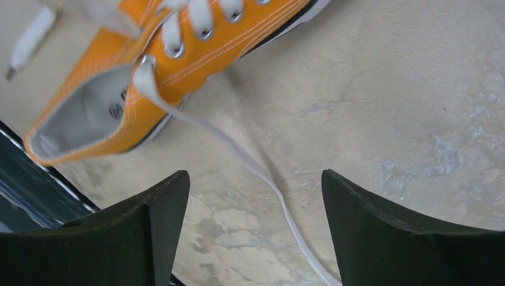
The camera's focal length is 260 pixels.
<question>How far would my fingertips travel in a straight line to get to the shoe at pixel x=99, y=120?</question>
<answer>0.134 m</answer>
